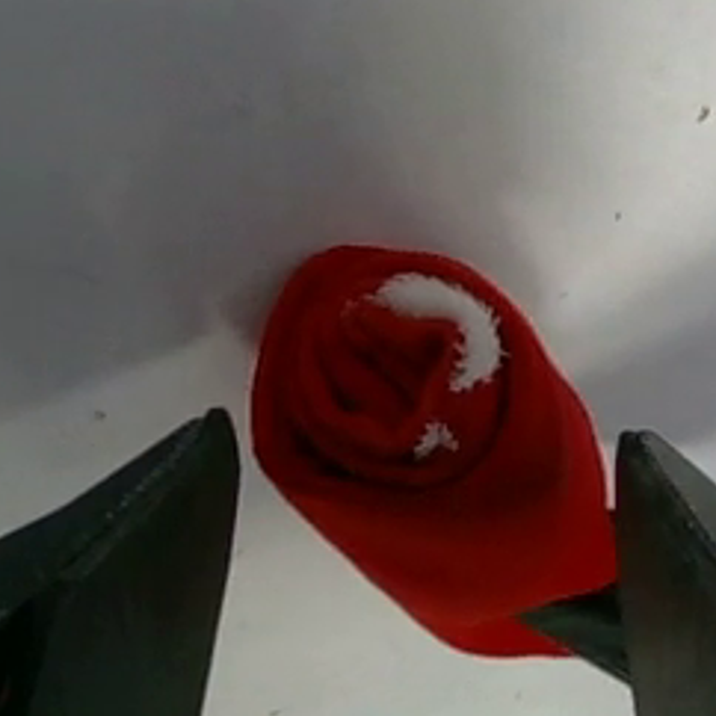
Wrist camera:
Operator: From the camera, how far is the red sock? No need to be exact.
Robot: 6 inches
Operator: In this image, is the red sock narrower than 0.7 inches?
Robot: nope
Operator: What would the red sock measure tip to tip? No need to be exact.
Robot: 3 inches
